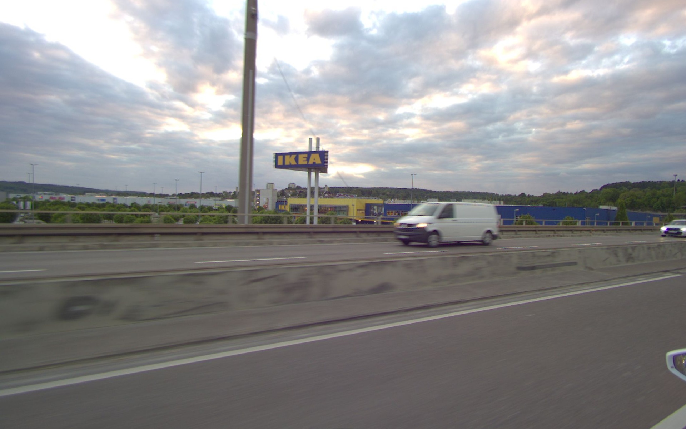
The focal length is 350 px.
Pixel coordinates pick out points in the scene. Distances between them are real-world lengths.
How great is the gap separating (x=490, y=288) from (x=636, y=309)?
2.30m

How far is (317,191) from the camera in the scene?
237 ft

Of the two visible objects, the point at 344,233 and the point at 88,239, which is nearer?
the point at 88,239

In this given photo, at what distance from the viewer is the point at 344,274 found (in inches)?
230

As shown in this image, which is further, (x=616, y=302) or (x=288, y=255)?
(x=288, y=255)

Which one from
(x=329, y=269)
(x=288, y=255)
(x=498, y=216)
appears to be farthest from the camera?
(x=498, y=216)

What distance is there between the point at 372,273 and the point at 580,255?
22.7ft

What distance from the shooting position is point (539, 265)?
861 cm

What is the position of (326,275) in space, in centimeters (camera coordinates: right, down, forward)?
(-30, 90, 568)

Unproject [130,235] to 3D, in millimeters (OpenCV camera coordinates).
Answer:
(-7543, 623, 12345)

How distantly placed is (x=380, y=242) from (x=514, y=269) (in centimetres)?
879

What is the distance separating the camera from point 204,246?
1269cm

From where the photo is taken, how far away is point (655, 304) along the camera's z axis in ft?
20.7

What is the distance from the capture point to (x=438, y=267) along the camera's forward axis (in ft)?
22.6

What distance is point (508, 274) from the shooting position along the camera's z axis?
7.99 metres

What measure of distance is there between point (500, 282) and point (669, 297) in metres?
3.09

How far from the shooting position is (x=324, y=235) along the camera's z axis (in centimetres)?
1617

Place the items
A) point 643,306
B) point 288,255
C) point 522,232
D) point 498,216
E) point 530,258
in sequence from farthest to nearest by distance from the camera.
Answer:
point 522,232 → point 498,216 → point 288,255 → point 530,258 → point 643,306

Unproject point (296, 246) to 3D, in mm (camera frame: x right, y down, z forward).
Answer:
(-1893, 1081, 13642)

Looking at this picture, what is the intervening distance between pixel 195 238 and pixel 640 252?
15.5m

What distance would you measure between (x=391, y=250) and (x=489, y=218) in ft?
20.4

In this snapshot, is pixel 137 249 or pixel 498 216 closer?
pixel 137 249

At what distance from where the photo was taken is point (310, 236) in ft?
51.9
